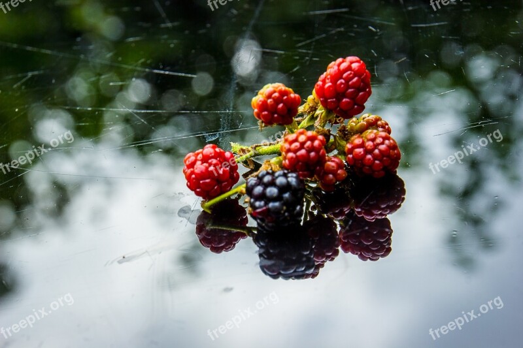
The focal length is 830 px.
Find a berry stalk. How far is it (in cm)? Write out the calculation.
Position in the image: (222, 197)
Edges: (201, 207), (245, 185)
Size in pixels = √((245 - 201)² + (207 - 185)²) = 49 px
Real size ≈ 1.2 cm
Distance from the camera = focal length × real size / size in pixels = 830 × 1.2 / 49 = 20.3 cm
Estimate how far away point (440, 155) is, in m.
0.230
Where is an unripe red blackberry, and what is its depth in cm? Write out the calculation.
Position in the image: (344, 87)
Edges: (336, 113), (354, 57)
Size in pixels = √((354 - 336)² + (113 - 57)²) = 59 px
Real size ≈ 1.5 cm
Distance from the camera = focal length × real size / size in pixels = 830 × 1.5 / 59 = 21.1 cm
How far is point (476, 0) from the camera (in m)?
0.308
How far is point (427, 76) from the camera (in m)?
0.266
